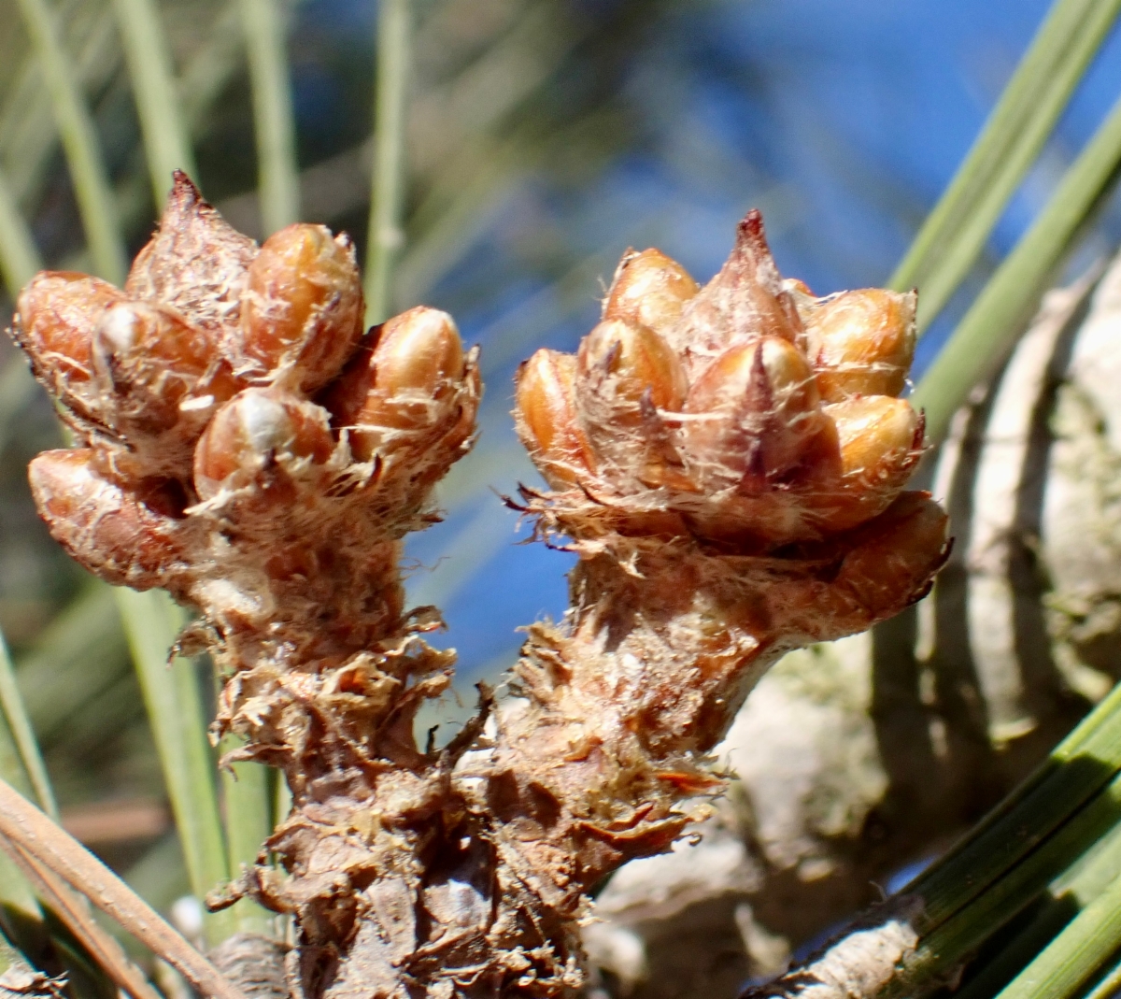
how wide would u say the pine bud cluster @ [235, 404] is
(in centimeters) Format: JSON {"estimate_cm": 1.4}
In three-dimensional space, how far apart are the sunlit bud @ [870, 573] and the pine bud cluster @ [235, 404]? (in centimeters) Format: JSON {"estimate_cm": 2.2}
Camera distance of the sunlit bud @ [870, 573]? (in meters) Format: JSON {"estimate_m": 0.059}
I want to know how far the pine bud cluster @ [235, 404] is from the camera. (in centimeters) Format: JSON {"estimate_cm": 5.4}
